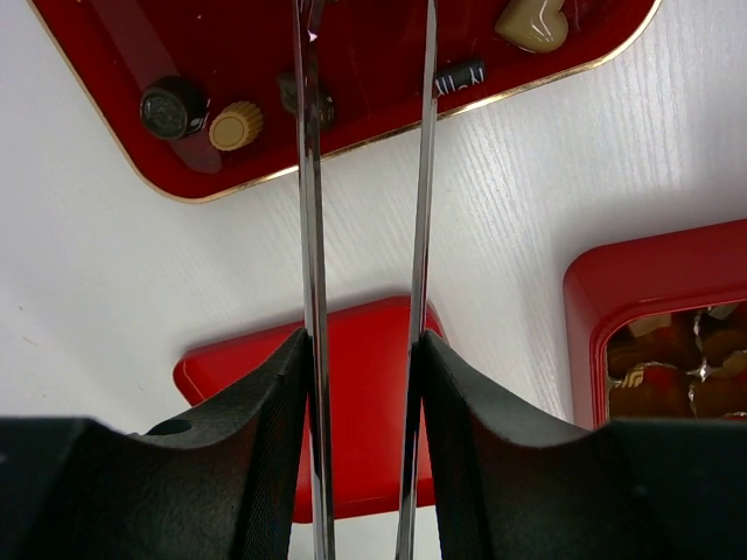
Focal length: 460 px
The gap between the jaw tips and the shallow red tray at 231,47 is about 6 in.
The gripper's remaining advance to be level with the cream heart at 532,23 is 4 in.
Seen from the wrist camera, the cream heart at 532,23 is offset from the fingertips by 3 in to the right.
